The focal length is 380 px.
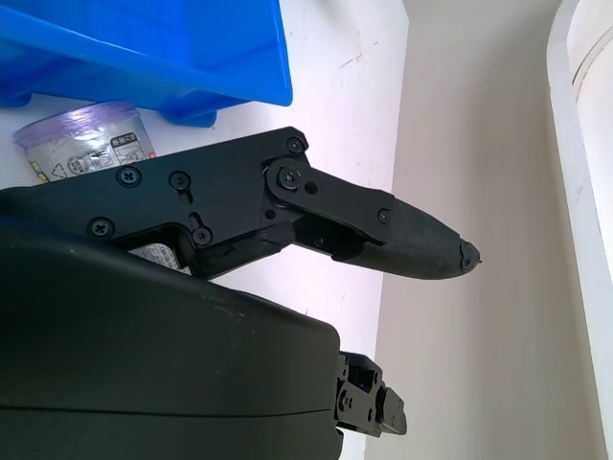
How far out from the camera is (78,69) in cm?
14.0

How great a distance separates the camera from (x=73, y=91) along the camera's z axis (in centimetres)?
16.9

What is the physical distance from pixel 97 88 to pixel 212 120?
92 millimetres

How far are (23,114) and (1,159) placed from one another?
23 millimetres

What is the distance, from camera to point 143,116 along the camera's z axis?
22.0 centimetres

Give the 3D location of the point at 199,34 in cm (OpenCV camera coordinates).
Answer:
(-7.4, -12.7, 24.2)

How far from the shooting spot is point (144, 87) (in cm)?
17.9

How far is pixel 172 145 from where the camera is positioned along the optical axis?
236 millimetres

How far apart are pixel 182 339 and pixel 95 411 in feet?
0.049

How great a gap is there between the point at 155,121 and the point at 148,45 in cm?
4.4

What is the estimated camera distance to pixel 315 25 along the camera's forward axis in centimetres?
40.1

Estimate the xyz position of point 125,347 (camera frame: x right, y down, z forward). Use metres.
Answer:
(-0.028, 0.017, 0.055)

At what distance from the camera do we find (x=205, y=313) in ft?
0.211

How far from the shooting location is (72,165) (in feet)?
0.483

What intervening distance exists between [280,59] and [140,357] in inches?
8.06

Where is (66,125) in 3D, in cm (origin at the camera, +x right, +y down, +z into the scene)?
(-9.5, -4.1, 14.3)

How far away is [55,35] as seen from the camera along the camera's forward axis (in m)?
0.112

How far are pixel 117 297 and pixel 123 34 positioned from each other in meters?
0.209
